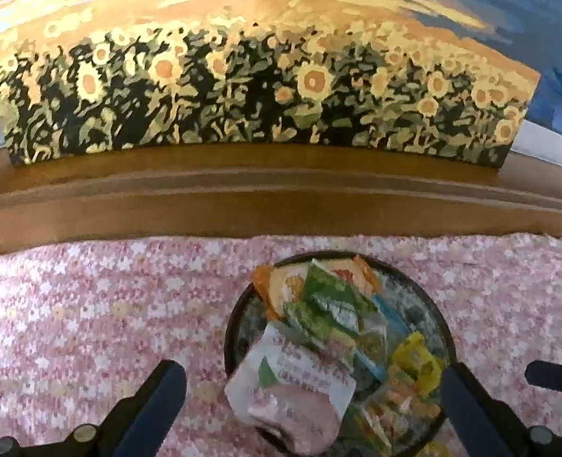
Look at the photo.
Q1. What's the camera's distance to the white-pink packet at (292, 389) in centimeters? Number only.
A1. 17.2

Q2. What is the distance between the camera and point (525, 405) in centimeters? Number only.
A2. 19.7

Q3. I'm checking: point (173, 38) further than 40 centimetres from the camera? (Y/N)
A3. N

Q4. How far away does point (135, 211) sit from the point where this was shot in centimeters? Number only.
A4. 24.1

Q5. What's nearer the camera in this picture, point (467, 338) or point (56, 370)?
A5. point (56, 370)

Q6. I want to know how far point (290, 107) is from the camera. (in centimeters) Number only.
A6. 24.7

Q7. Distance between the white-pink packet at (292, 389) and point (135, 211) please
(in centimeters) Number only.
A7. 17.5

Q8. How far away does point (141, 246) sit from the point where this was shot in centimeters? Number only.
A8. 25.2

